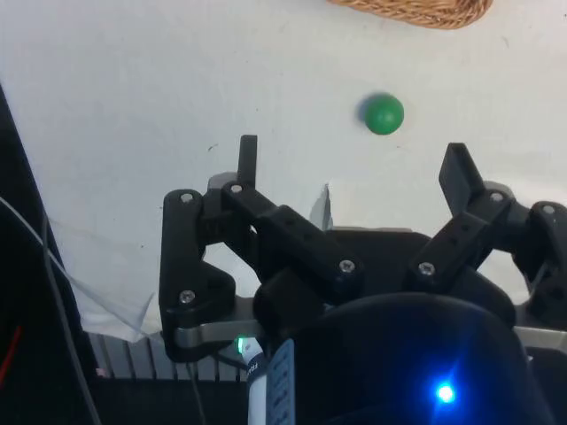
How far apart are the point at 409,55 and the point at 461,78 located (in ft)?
0.214

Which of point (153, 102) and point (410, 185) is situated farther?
point (410, 185)

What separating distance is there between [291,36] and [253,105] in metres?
0.092

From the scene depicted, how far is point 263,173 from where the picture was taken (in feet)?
2.226

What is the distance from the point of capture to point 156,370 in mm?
1032

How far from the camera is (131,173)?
0.682 metres

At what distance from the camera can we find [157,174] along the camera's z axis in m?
0.681

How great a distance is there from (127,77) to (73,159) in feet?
0.473

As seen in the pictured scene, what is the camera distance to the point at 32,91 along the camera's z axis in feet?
1.960

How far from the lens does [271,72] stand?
1.898 ft

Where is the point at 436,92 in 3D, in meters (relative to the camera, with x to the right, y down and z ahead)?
(0.166, -0.143, 0.595)

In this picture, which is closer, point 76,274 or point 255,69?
point 255,69

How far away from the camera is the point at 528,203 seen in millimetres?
714

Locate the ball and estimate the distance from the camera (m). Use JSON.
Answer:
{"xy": [383, 114], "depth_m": 0.576}

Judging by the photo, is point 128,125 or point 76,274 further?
point 76,274

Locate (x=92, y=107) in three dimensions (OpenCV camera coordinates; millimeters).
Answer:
(-217, -129, 611)

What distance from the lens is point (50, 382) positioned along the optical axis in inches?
39.27

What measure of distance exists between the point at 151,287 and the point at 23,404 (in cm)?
39.1
